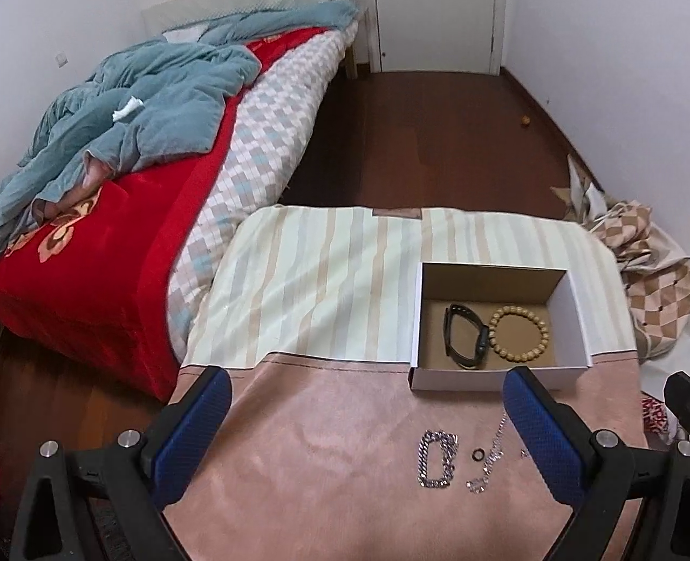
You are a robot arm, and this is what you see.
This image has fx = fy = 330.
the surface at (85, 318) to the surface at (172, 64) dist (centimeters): 82
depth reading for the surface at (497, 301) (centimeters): 38
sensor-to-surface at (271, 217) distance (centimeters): 51
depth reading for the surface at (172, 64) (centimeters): 78
